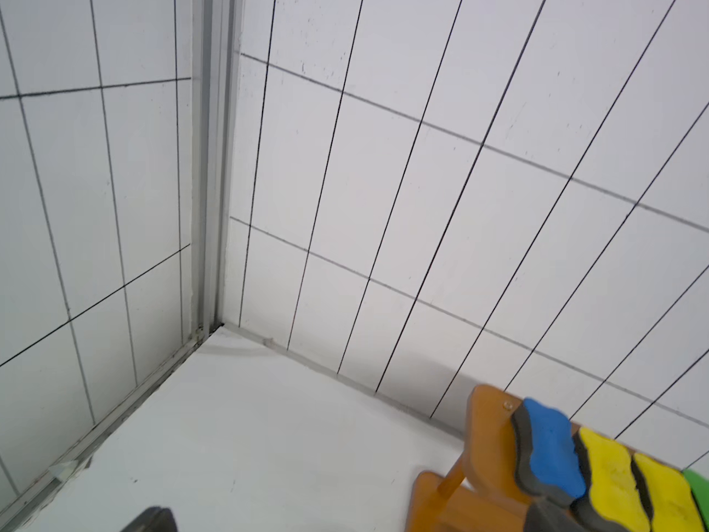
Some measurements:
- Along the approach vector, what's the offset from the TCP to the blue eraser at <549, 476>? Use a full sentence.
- The blue eraser at <549, 476> lies ahead of the gripper tips, along the gripper axis, by 113 millimetres.
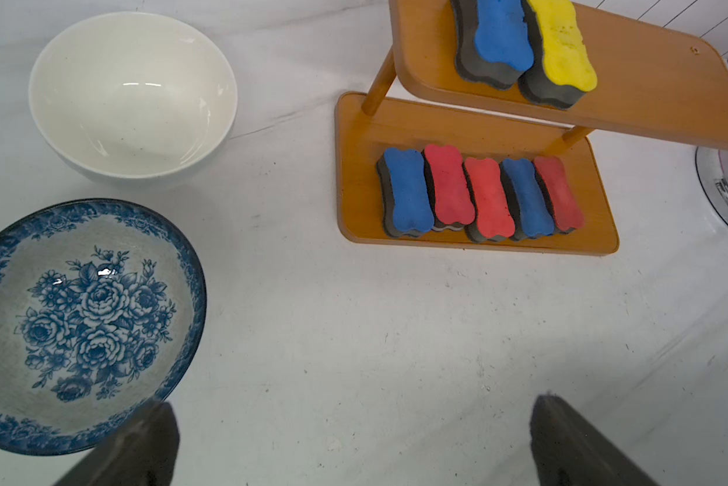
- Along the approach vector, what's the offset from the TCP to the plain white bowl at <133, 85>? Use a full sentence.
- The plain white bowl at <133, 85> lies ahead of the gripper tips, along the gripper axis, by 239 millimetres.
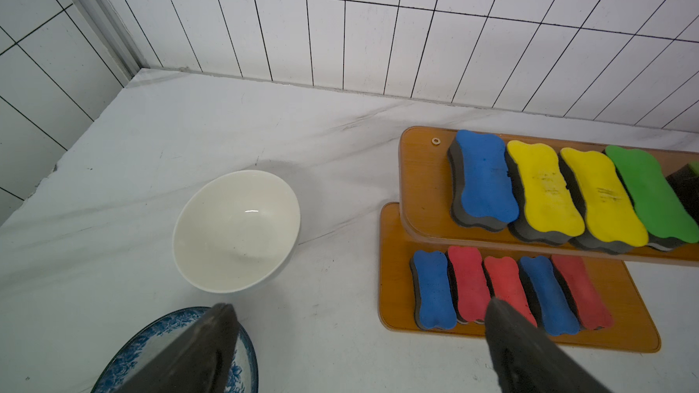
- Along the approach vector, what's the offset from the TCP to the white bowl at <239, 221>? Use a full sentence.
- The white bowl lies ahead of the gripper tips, along the gripper axis, by 185 millimetres.
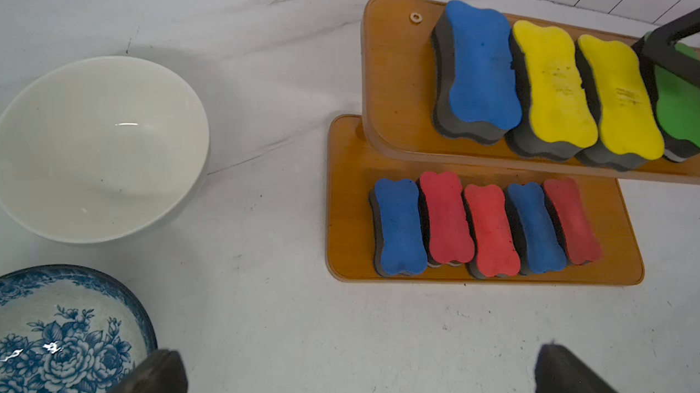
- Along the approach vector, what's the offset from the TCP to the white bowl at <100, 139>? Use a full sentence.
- The white bowl at <100, 139> lies ahead of the gripper tips, along the gripper axis, by 191 millimetres.
